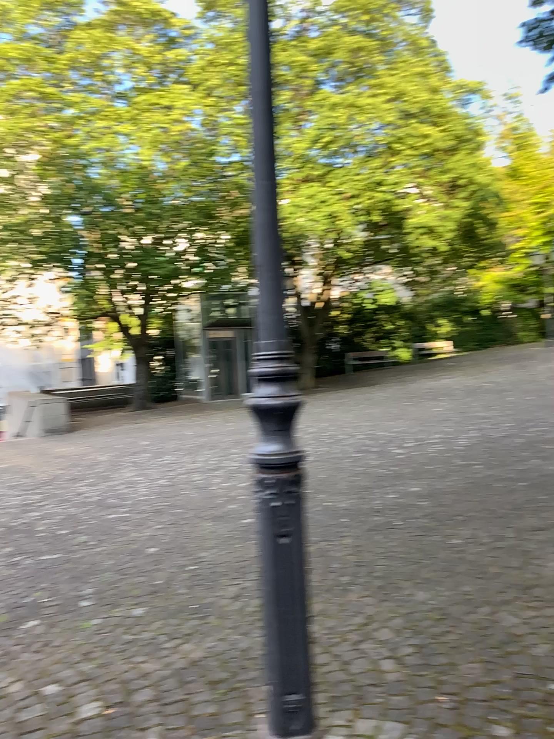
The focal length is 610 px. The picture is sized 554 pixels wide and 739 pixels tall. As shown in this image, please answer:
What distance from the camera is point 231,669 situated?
8.65 feet

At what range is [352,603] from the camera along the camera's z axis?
3197 mm

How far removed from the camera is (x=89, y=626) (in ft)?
10.8

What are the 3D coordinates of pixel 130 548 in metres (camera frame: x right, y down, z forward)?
(-1.07, 1.37, 4.48)

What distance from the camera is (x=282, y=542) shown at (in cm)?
442

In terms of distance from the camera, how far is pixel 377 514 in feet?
15.2

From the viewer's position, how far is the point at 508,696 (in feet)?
7.38

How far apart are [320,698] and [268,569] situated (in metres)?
1.55

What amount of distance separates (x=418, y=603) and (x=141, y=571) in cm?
183

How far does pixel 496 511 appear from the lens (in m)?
4.37

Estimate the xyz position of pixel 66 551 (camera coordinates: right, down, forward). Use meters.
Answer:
(-1.54, 1.40, 4.52)

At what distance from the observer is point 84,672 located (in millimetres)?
2820

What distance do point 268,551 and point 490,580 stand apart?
5.03ft

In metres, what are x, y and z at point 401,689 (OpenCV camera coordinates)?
(0.48, 1.26, 2.36)

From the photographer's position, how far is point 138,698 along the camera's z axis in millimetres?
2549
